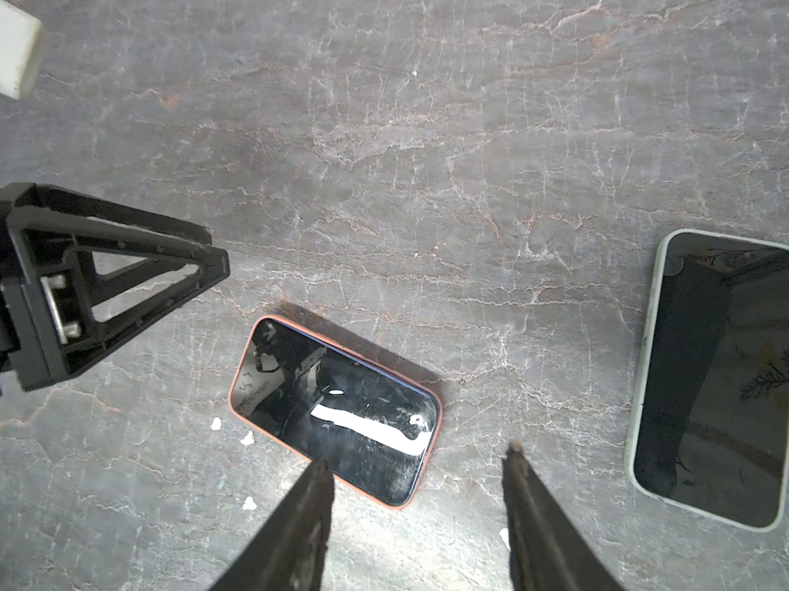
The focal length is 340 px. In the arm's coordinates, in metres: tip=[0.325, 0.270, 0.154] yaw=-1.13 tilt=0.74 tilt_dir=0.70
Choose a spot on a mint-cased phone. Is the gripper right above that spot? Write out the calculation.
Mint-cased phone: pixel (714, 376)
Spot straight below the gripper: (459, 413)
Gap right in the picture ≈ 0.147 m
Gap up in the picture ≈ 0.023 m
Picture right, in the arm's axes = (cos(yaw), sin(yaw)) = (cos(-1.13), sin(-1.13)) = (0.427, -0.904)
Picture up, in the arm's axes = (-sin(yaw), cos(yaw)) = (0.904, 0.427)
Move = gap right × picture right + gap up × picture up = 0.147 × (0.427, -0.904) + 0.023 × (0.904, 0.427) = (0.084, -0.123) m
New position = tip + move = (0.325, 0.270) + (0.084, -0.123) = (0.409, 0.147) m
Distance to move = √(0.084² + (-0.123)²) = 0.149 m
Lined up (within 0.02 m)? 0.149 ≥ 0.02, so no
